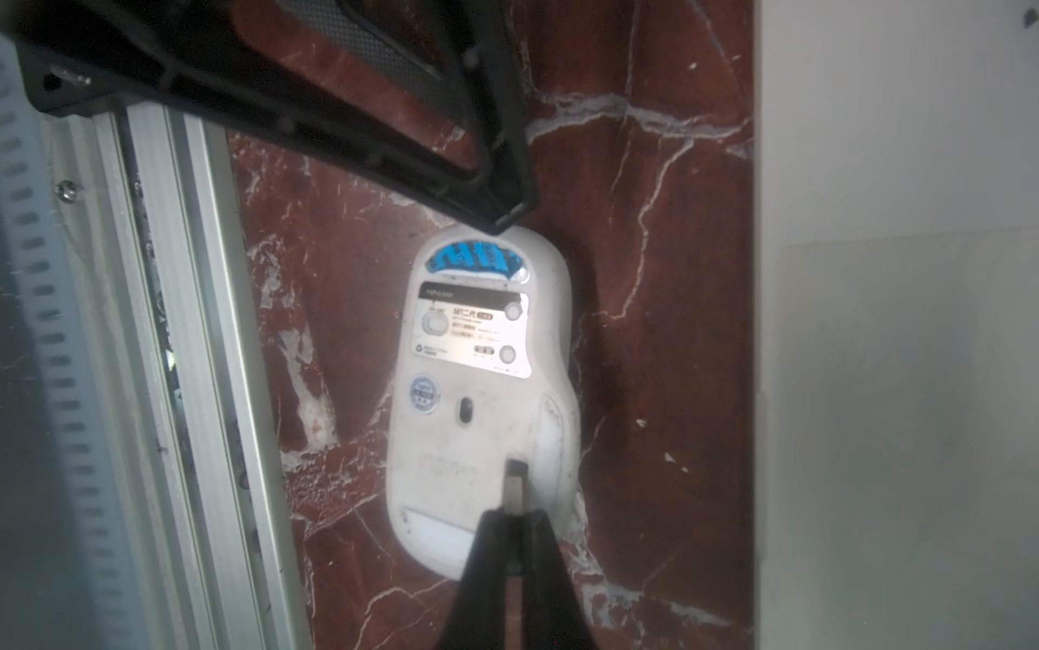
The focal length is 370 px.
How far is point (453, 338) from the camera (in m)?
0.114
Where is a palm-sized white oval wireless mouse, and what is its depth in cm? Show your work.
Pixel: (485, 400)
Opposite edges: (392, 397), (578, 408)
Apparent size = sqrt((578 - 392)^2 + (408 - 397)^2) = 186 px
Actual size ≈ 6.0 cm
Distance from the camera = focal length * actual size / apparent size = 370 * 6.0 / 186 = 11.9 cm
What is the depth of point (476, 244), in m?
0.111
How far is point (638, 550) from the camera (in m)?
0.139
